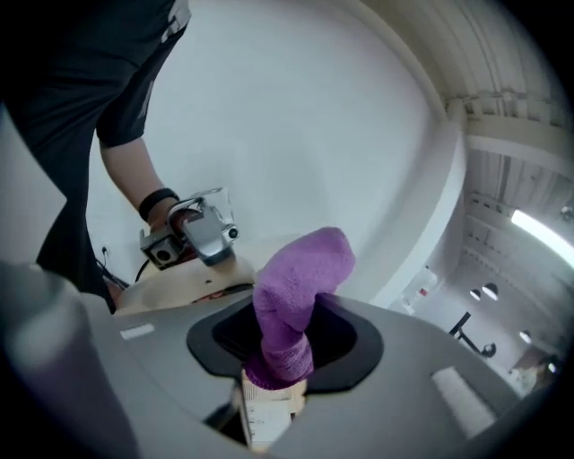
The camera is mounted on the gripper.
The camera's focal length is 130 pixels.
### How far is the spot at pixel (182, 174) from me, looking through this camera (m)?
0.506

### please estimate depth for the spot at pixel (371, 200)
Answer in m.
0.819

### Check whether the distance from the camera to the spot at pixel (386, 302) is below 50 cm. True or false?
False.

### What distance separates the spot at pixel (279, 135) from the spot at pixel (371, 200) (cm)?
70.1

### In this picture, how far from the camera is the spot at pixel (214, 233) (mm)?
106

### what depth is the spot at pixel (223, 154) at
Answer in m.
0.529

